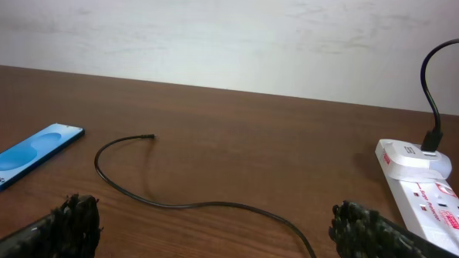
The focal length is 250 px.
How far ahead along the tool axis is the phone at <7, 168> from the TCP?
About 22.2 centimetres

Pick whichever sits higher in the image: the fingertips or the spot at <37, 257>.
The fingertips

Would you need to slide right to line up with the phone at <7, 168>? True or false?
False

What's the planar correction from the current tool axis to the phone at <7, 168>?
Left: 30.9 centimetres, then down: 14.3 centimetres

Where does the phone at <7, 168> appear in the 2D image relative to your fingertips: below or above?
Above

